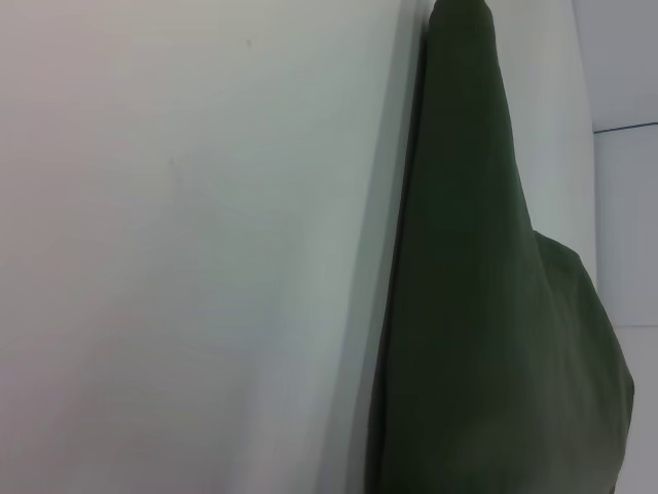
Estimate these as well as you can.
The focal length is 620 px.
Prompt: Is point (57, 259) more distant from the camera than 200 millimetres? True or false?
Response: False.

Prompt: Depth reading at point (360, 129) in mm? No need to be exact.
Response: 216 millimetres.

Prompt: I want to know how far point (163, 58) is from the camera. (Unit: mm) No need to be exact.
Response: 130 millimetres.

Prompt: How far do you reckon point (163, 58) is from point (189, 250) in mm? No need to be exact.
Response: 40 millimetres.

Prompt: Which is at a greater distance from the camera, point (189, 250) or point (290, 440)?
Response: Point (290, 440).

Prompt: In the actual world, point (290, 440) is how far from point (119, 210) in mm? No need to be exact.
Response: 77 millimetres.

